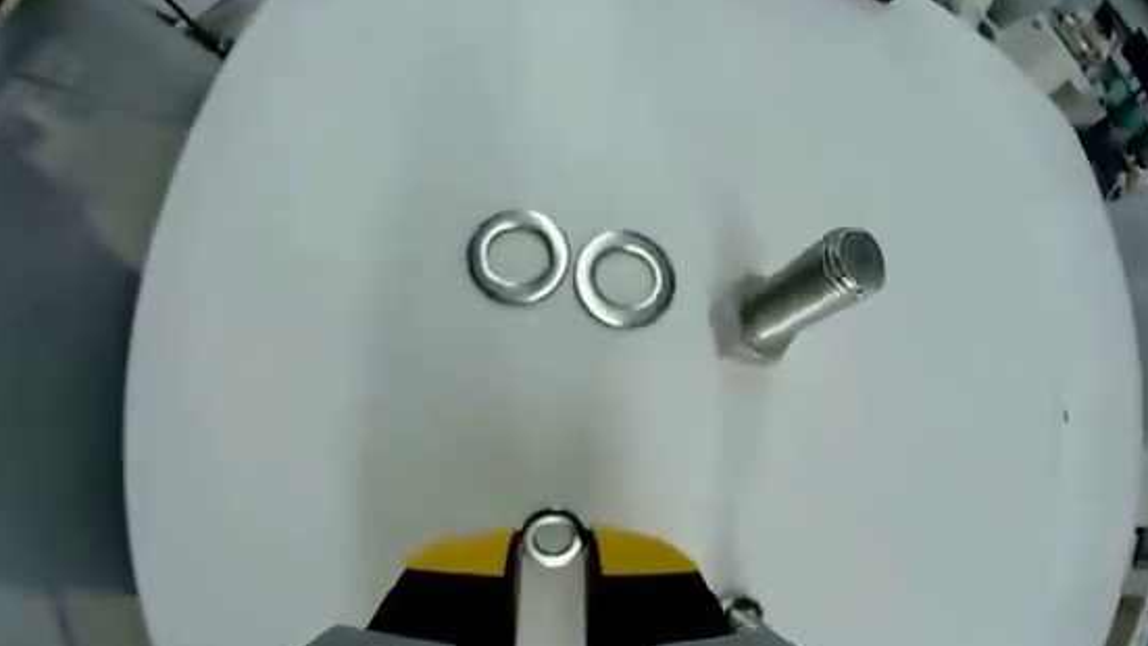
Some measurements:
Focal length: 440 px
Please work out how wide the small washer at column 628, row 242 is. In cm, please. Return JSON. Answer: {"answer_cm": 3.5}
